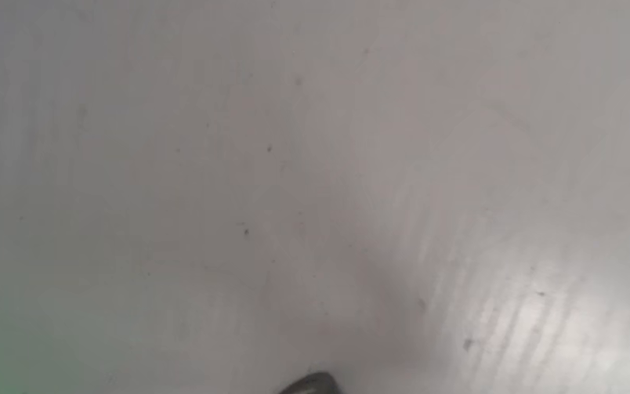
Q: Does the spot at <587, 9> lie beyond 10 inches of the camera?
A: No.
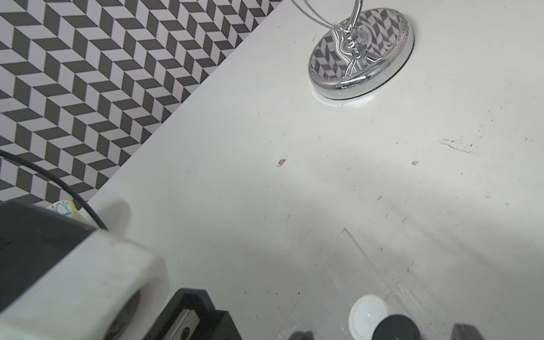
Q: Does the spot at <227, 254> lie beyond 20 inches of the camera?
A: No.
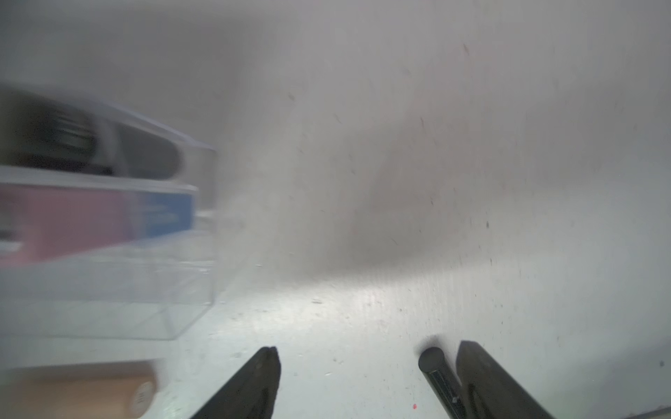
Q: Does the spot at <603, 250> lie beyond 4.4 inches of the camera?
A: Yes.
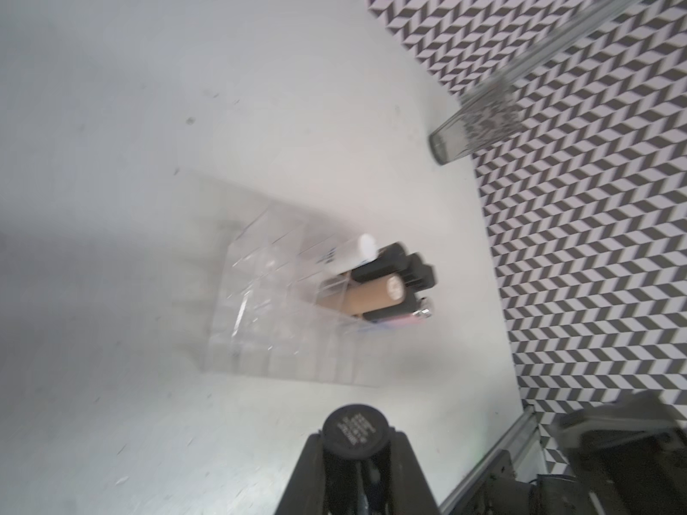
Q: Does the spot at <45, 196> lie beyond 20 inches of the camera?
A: No.
